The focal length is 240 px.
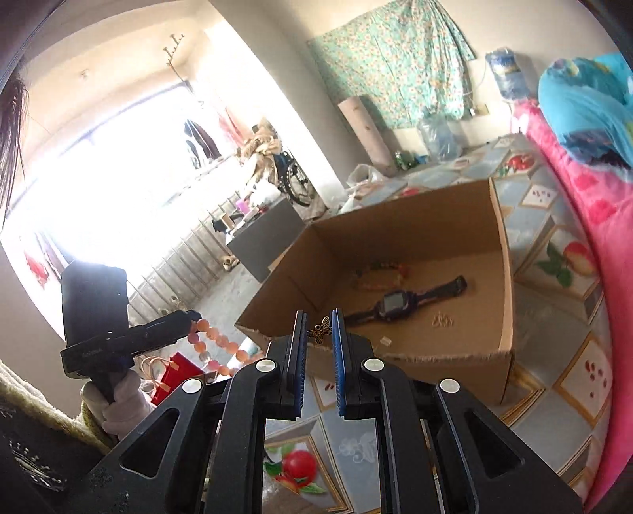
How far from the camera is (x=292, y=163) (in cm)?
220.5

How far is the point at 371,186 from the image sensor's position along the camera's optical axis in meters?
0.677

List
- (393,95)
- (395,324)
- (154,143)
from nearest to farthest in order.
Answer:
(395,324) < (393,95) < (154,143)

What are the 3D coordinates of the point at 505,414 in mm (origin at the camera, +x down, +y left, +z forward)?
(116, -138, 116)

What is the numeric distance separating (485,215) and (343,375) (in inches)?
9.86

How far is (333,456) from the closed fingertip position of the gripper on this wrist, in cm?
15.9

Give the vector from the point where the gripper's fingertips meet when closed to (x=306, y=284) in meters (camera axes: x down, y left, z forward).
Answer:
(-0.002, 0.025, 0.215)

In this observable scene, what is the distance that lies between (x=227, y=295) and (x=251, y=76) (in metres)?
1.845

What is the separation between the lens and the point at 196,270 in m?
2.343

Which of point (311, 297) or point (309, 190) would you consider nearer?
point (311, 297)

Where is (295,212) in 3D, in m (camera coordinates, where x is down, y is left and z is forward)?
(-0.339, 0.196, 1.698)

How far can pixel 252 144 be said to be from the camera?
2.023 m

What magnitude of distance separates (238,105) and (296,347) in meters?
2.788

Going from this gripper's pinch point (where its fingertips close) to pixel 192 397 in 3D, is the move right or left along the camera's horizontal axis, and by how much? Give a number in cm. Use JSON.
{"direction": "left", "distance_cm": 4.1}

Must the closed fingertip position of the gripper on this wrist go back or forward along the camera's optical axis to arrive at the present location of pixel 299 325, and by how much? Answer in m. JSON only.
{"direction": "back", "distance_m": 0.025}

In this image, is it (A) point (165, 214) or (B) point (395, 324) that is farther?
(A) point (165, 214)

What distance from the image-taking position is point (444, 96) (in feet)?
4.633

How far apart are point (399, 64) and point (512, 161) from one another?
1.743 meters

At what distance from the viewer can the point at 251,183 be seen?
6.614 feet

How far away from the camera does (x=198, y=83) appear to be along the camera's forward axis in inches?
80.08

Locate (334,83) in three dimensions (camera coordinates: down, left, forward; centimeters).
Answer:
(-158.6, -10.0, 175.8)

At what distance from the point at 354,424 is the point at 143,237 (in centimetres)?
254.9

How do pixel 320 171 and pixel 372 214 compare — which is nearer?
pixel 372 214

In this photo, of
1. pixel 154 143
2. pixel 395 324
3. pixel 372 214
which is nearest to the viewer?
pixel 395 324

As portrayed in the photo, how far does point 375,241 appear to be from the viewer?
33.9 centimetres

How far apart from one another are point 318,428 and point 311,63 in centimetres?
245.8
